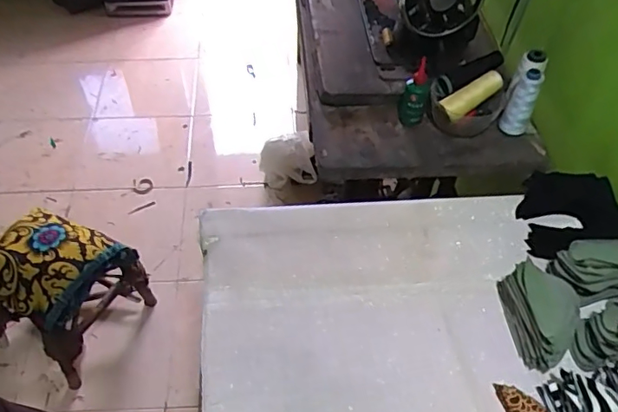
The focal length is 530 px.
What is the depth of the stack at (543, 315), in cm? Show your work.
Endpoints: (530, 259), (530, 369)
Physical size ~ 13.5 cm
Size in pixels = 369 - 259 = 110 px
Distance from the camera = focal length * physical size / size in pixels = 530 * 13.5 / 110 = 65.0 cm
